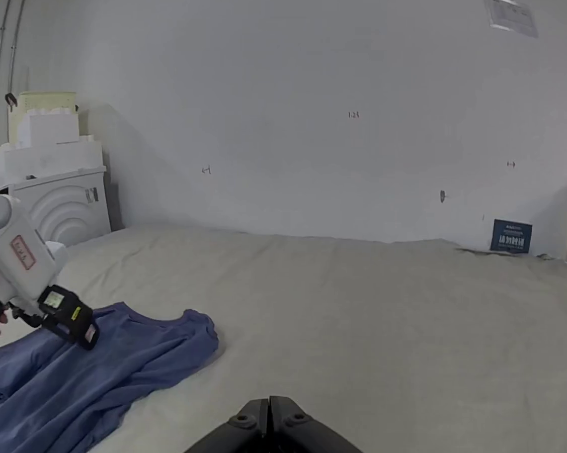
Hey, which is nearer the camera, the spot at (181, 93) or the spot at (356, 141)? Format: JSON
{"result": "spot at (356, 141)"}
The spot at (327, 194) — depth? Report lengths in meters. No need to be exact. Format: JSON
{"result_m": 1.10}
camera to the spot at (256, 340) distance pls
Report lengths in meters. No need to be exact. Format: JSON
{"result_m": 0.41}
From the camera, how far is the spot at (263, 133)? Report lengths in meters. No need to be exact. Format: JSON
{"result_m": 1.14}
